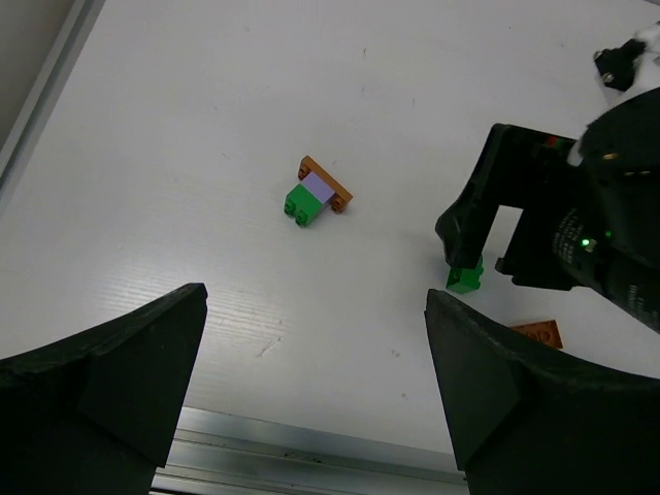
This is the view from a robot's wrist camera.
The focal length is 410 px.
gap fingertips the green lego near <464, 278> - 11.5in
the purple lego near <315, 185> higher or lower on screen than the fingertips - higher
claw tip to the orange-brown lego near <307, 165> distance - 10.8in
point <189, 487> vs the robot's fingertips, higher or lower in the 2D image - lower
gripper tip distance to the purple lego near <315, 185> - 10.3in
